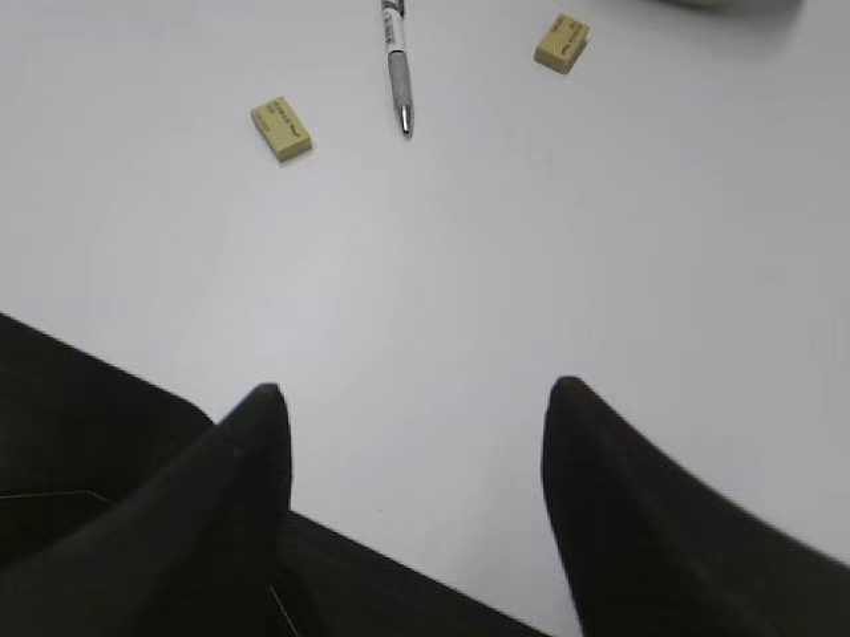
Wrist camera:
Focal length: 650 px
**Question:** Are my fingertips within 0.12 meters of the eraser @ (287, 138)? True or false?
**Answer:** false

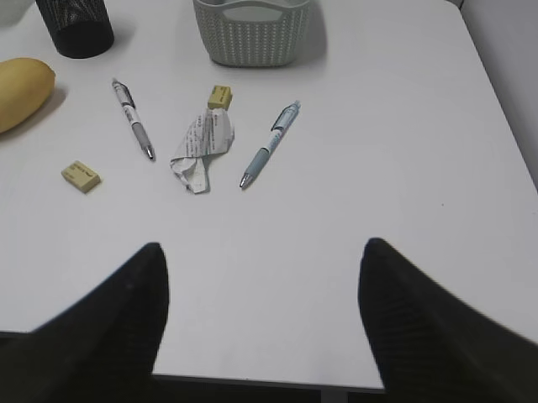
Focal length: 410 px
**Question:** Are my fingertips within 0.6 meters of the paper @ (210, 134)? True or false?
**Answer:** true

